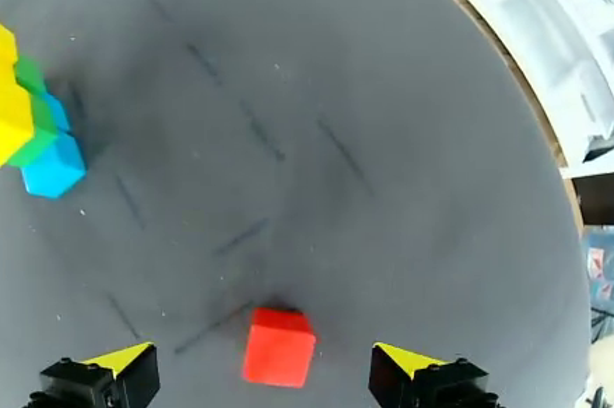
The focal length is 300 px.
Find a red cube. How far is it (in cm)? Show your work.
Location: (283, 338)
Edge pixels: (248, 343), (311, 353)
Apparent size = sqrt((311 - 248)**2 + (353 - 343)**2) = 64 px
True size ~ 3.0 cm
Distance = focal length * true size / apparent size = 300 * 3.0 / 64 = 14.1 cm
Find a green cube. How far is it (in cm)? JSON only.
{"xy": [46, 129], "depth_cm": 11.5}
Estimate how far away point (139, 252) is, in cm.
15.9
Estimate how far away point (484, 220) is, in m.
0.160
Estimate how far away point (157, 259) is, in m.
0.159
